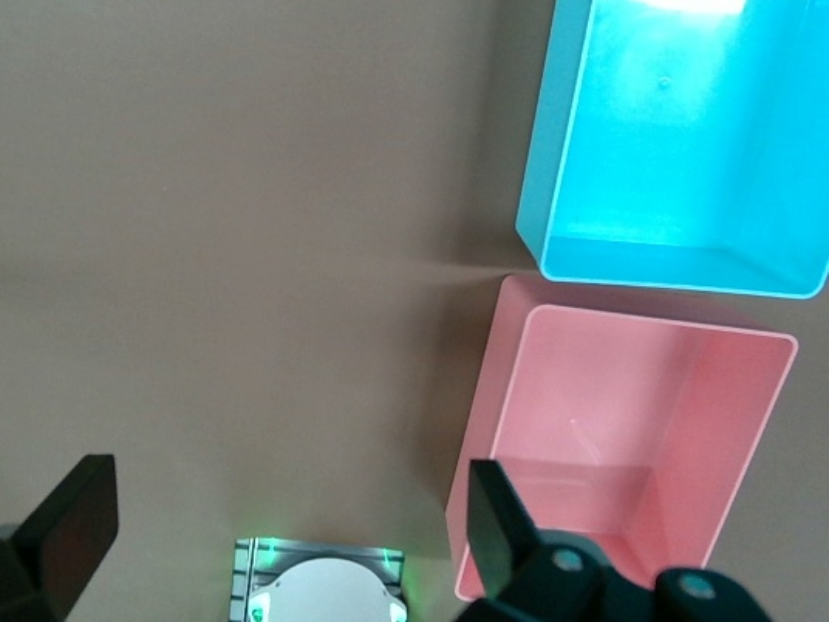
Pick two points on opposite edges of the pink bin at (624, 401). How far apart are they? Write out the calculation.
Physical size ≈ 23.9 cm
Edge pixels: (470, 420), (737, 486)
Apparent size = √((737 - 470)² + (486 - 420)²) = 275 px
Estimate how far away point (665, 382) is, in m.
0.601
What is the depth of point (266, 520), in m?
0.638
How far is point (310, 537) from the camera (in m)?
0.648
